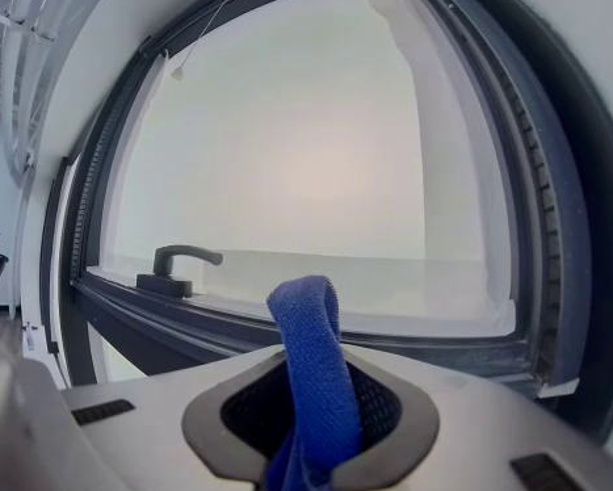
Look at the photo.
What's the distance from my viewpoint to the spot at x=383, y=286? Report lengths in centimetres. approx. 16.6 centimetres
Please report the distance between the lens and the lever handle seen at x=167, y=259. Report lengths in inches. approx. 9.4 inches
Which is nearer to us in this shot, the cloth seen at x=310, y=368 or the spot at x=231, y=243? the cloth seen at x=310, y=368
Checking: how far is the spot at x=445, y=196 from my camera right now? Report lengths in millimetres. approx. 153 millimetres
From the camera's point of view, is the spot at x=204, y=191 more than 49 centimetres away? no
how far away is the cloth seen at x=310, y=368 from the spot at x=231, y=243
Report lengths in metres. approx. 0.190 metres
